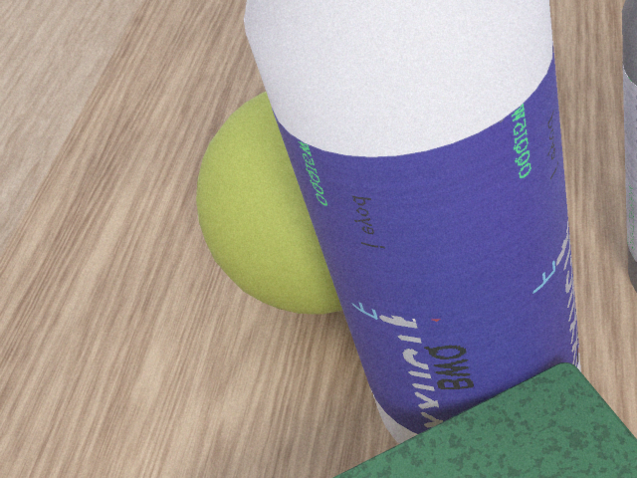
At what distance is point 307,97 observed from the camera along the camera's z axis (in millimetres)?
182

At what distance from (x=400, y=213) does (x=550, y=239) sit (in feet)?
0.143

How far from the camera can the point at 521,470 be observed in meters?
0.219

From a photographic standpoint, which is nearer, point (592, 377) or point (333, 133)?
point (333, 133)

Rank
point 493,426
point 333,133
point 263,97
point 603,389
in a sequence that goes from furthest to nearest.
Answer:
point 263,97, point 603,389, point 493,426, point 333,133

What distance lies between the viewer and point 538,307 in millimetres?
227

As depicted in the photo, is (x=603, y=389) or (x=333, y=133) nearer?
(x=333, y=133)

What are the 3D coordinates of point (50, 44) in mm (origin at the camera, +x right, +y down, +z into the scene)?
(-665, -482, 2289)

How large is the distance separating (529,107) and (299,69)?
0.159 feet

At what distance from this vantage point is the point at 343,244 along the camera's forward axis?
8.43 inches

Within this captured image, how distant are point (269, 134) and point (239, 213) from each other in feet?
0.085

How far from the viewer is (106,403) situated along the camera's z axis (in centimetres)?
32.0

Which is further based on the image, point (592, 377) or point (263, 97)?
point (263, 97)

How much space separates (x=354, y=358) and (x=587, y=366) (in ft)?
0.244

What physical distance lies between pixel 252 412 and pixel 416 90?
15.9 cm

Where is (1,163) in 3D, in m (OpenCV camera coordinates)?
(-0.673, -0.160, 1.961)

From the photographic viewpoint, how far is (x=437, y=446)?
0.753ft

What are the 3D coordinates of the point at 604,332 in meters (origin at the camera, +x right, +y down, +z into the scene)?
(0.090, 0.029, 0.290)

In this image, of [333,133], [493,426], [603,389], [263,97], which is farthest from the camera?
[263,97]

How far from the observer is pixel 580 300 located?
301mm

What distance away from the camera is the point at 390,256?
0.207 m

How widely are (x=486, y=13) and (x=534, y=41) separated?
0.68 inches

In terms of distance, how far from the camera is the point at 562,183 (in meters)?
0.219
